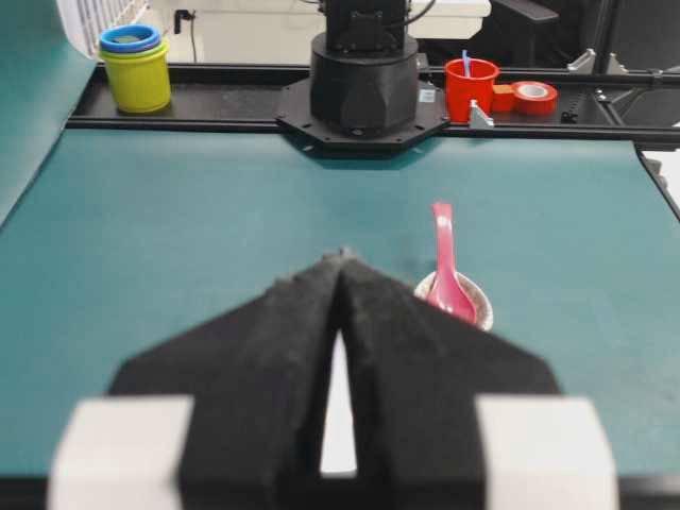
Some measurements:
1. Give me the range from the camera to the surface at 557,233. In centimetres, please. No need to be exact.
62 cm
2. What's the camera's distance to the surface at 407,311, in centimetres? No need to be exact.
9 cm
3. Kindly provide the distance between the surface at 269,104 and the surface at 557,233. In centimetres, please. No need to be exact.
40 cm
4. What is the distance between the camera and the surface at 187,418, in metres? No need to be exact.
0.06 m
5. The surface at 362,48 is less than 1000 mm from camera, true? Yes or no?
yes
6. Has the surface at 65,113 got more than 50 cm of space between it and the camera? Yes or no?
yes
